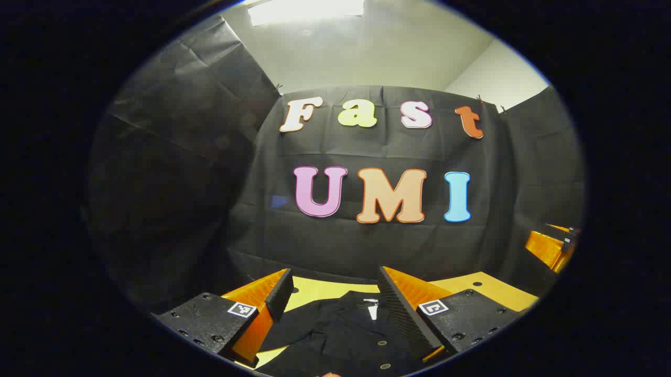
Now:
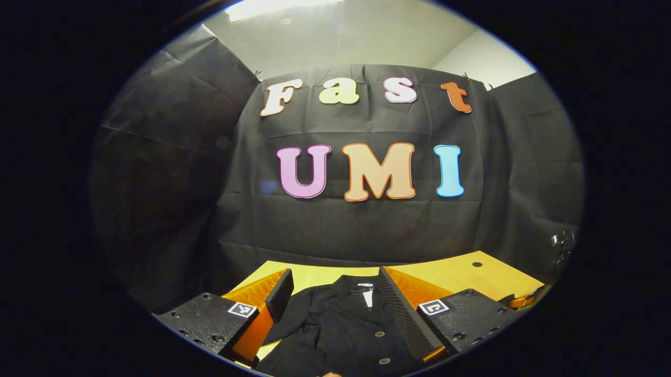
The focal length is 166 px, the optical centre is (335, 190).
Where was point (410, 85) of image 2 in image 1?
[426, 109]
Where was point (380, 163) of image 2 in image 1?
[393, 188]
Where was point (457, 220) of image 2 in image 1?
[461, 244]
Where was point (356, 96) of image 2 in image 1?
[374, 120]
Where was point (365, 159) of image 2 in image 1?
[379, 184]
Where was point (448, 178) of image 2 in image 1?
[456, 204]
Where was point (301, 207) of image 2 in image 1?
[313, 225]
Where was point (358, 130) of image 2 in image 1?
[374, 155]
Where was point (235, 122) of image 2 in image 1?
[254, 134]
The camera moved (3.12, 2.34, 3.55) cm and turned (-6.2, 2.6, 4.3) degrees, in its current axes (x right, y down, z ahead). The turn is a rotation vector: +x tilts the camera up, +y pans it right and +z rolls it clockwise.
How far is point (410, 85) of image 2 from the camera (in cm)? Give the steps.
Match in image 1: (426, 109)
Lens distortion: too large to triangulate
Depth by eye ≈ 68.6 cm
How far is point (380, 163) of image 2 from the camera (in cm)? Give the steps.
Match in image 1: (393, 188)
Lens distortion: small
Without the rotation = (393, 188) rotated by (6.2, -2.6, -4.3) degrees = (384, 166)
Disparity in x = 384 − 380 = 4 px, too small to triangulate
Depth by eye ≈ 73.4 cm
